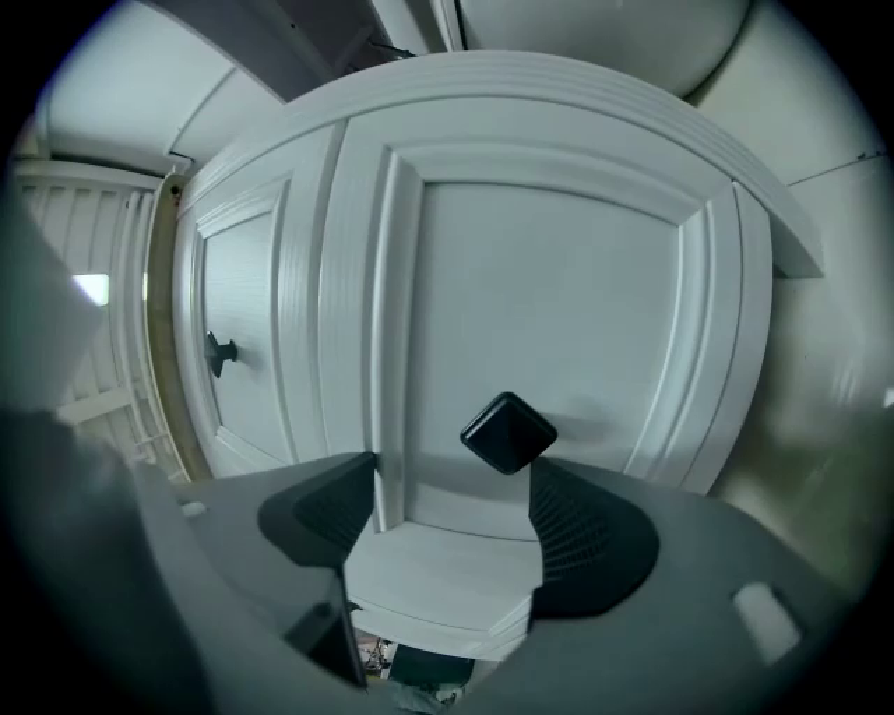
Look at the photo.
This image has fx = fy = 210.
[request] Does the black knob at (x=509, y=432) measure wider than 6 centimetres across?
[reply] no
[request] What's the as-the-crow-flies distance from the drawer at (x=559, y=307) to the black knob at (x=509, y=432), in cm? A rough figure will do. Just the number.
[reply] 5
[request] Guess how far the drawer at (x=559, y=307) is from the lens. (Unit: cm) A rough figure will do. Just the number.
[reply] 7
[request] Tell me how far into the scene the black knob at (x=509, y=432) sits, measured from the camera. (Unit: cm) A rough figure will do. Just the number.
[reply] 8
